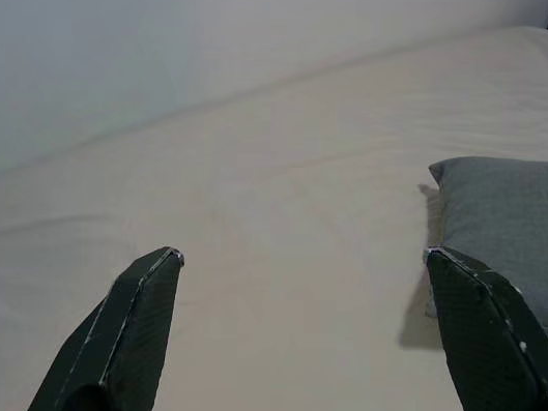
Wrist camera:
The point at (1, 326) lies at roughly 53.0 cm from the camera.
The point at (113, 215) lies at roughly 66.0 cm from the camera.
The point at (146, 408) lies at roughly 8.1 cm from the camera.
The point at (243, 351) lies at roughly 43.5 cm from the camera.
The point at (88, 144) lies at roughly 84.5 cm from the camera.
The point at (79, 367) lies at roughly 6.7 cm from the camera.
